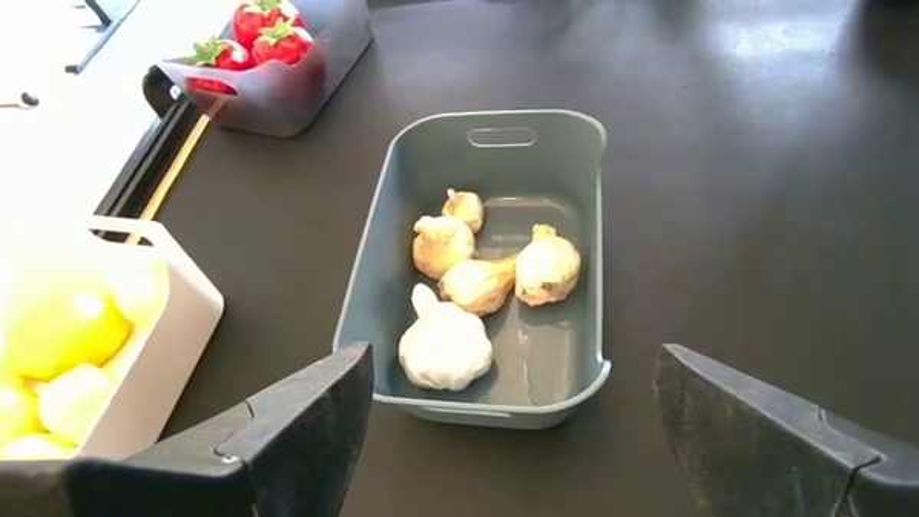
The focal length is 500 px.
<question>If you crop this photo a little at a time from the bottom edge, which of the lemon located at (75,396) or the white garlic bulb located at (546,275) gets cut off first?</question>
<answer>the lemon</answer>
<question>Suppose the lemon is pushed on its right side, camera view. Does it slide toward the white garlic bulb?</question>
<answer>no</answer>
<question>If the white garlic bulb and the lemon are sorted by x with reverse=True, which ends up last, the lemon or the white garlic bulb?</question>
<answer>the lemon</answer>
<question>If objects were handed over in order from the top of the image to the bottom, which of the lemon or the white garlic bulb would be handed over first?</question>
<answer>the white garlic bulb</answer>
